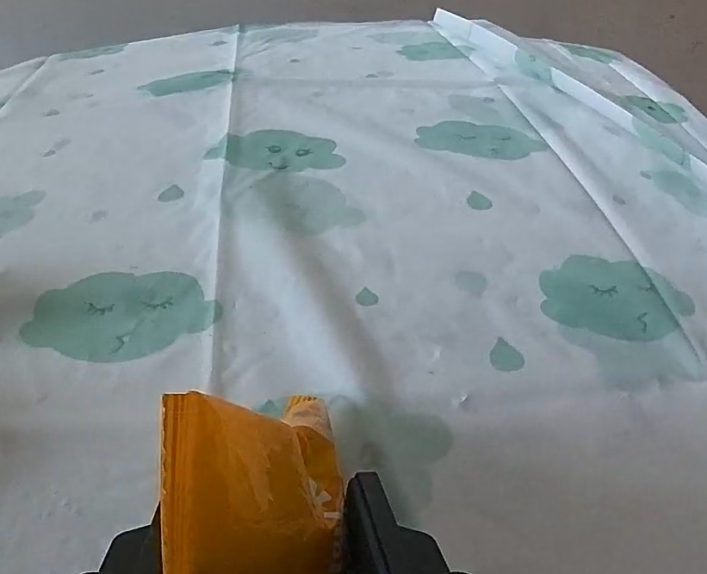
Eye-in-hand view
Prompt: Between the orange snack packet at pixel (242,543) and the point at (104,420), which is further from where the shot was taken?
Response: The point at (104,420), I'd say.

Prompt: Estimate the distance between the camera and the point at (10,32).
Response: The depth is 0.891 m.

Prompt: How much distance separates the camera from the point at (434,430)?
Response: About 0.142 m.

